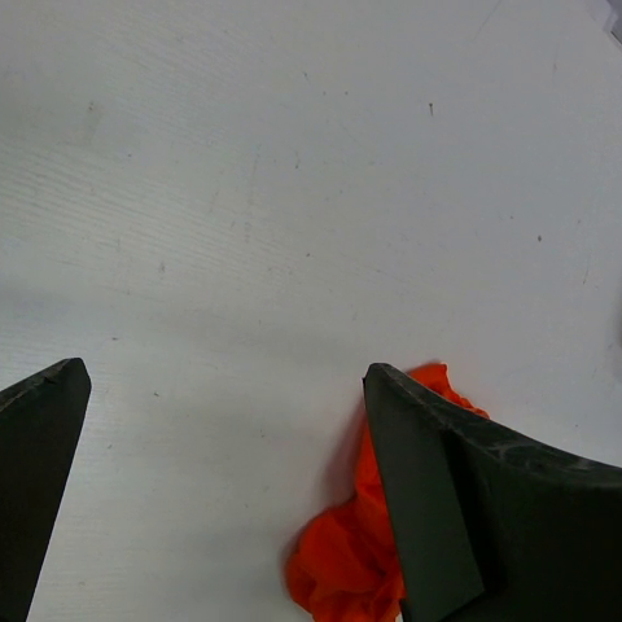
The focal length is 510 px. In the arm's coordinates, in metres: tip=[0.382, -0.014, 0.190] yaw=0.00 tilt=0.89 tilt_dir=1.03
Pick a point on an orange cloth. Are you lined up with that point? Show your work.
Orange cloth: at (342, 570)
Spot straight below the gripper: (75, 306)
Offset right in the image ≈ 0.186 m
Offset up in the image ≈ -0.220 m
Image right, in the arm's axes = (cos(yaw), sin(yaw)) = (cos(0.00), sin(0.00)) = (1.000, 0.000)
Image up, in the arm's axes = (-sin(yaw), cos(yaw)) = (0.000, 1.000)
Move = offset right × image right + offset up × image up = 0.186 × (1.000, 0.000) + (-0.220) × (0.000, 1.000) = (0.186, -0.220) m
New position = tip + move = (0.382, -0.014) + (0.186, -0.220) = (0.568, -0.234) m
Distance to move = √(0.186² + (-0.220)²) = 0.288 m
Lined up (within 0.02 m)? 0.288 ≥ 0.02, so no
